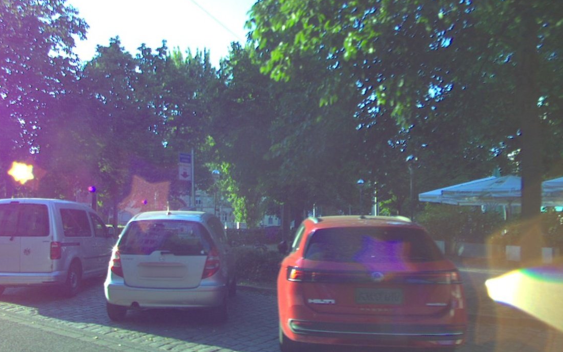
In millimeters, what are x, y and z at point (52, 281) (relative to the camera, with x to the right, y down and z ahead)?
(-3922, 1748, 8150)

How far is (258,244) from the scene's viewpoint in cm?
1321

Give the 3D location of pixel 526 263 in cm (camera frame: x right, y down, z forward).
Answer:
(360, 129, 824)

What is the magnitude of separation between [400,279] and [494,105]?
25.6 feet

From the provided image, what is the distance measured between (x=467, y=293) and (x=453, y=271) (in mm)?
222

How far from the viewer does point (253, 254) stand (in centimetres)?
1081

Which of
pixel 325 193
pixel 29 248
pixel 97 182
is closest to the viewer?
pixel 29 248

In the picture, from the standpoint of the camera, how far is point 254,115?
1726cm

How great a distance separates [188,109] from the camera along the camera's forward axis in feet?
97.8

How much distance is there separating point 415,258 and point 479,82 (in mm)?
7005

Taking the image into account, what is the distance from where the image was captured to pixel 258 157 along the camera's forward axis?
733 inches

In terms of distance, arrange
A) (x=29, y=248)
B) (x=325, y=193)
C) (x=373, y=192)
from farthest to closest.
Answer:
1. (x=373, y=192)
2. (x=325, y=193)
3. (x=29, y=248)

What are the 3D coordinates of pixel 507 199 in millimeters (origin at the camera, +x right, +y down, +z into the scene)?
(7737, 847, 19265)

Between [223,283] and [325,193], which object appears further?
[325,193]

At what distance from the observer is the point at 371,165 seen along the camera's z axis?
36.8 ft

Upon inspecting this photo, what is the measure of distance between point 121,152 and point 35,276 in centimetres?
1404

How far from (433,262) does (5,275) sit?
7.04m

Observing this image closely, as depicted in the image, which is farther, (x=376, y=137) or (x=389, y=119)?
(x=389, y=119)

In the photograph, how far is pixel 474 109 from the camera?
11516mm

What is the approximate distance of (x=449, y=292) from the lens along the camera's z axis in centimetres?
468

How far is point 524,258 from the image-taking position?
8.40 metres

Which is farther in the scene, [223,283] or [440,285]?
[223,283]

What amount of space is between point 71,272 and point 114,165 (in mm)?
12754
